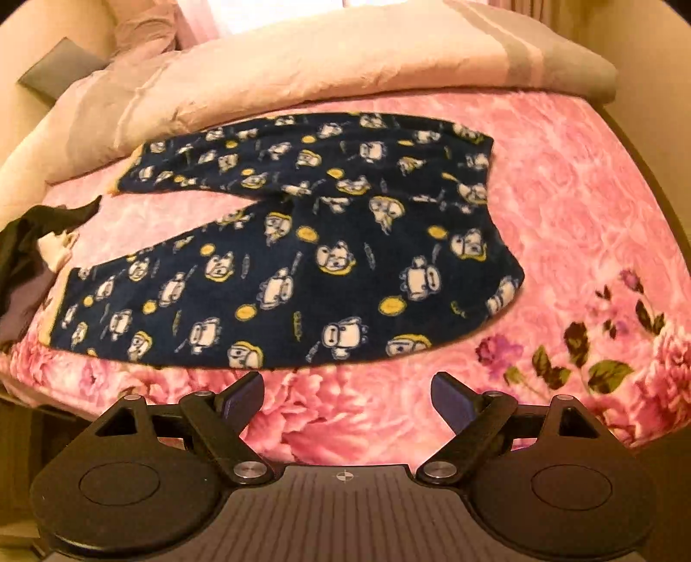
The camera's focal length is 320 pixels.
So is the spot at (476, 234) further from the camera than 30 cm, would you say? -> Yes.
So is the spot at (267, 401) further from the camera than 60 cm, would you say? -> No.
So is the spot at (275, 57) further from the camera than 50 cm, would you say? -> Yes.
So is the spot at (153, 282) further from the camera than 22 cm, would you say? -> Yes.
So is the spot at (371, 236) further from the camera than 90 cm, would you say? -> No.
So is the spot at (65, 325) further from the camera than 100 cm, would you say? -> No.
